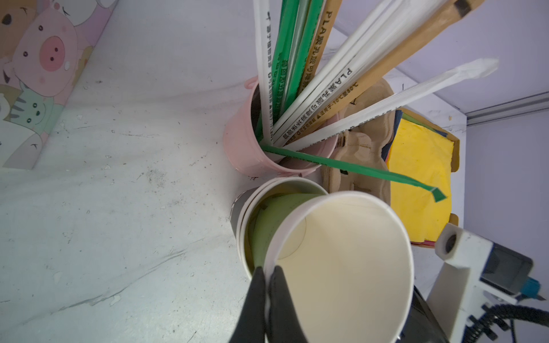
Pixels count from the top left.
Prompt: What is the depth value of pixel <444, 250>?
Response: about 18.1 centimetres

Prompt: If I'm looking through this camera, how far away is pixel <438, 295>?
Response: about 18.2 centimetres

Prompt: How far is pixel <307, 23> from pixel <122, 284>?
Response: about 28.7 centimetres

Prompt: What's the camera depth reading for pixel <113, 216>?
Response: about 20.7 centimetres

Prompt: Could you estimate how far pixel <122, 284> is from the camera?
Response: about 20.6 centimetres

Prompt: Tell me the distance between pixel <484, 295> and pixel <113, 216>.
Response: about 35.6 centimetres

